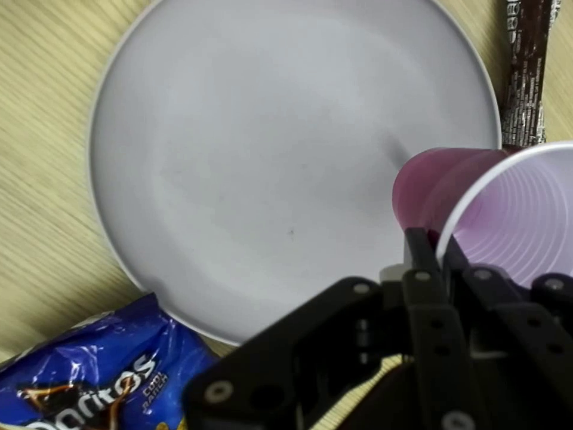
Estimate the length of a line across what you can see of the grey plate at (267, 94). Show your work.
Physical size ≈ 25.9 cm
Edges: (100, 220), (468, 44)
Size in pixels = √((468 - 100)² + (220 - 44)²) = 408 px
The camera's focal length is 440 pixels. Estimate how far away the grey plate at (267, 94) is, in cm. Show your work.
Distance from the camera = focal length · physical size / size in pixels = 440 · 25.9 / 408 = 27.9 cm
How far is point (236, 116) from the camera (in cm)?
27.4
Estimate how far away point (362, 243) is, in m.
0.323
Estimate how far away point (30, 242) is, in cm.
27.6
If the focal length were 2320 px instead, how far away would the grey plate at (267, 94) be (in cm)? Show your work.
Distance from the camera = focal length · physical size / size in pixels = 2320 · 25.9 / 408 = 147.3 cm
